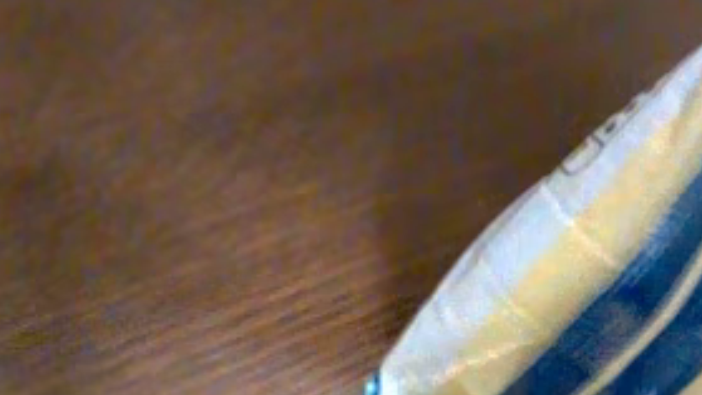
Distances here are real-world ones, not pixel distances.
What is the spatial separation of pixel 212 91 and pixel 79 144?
1.7cm

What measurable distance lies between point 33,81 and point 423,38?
0.167 ft

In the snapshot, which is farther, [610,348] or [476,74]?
[476,74]

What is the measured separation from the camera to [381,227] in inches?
4.55

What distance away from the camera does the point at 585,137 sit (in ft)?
0.427

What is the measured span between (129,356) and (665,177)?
0.222ft

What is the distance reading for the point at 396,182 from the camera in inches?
4.53

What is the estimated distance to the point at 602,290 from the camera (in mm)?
95

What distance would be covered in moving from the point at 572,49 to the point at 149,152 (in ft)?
0.215

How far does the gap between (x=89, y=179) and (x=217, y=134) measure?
0.016m

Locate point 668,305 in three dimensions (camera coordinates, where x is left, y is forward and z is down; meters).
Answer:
(-0.036, 0.095, 0.013)

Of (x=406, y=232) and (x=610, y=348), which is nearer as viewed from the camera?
(x=610, y=348)

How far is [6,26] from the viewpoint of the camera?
87 mm

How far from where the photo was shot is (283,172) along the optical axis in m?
0.106

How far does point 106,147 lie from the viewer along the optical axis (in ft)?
0.310

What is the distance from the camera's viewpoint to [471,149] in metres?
0.120

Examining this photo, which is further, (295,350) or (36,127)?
(295,350)

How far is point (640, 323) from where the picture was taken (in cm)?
9.5

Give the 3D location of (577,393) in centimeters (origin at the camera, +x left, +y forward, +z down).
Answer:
(-2.7, 9.7, 2.3)

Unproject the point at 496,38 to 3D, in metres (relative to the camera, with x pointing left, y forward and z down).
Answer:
(-0.020, 0.118, -0.022)
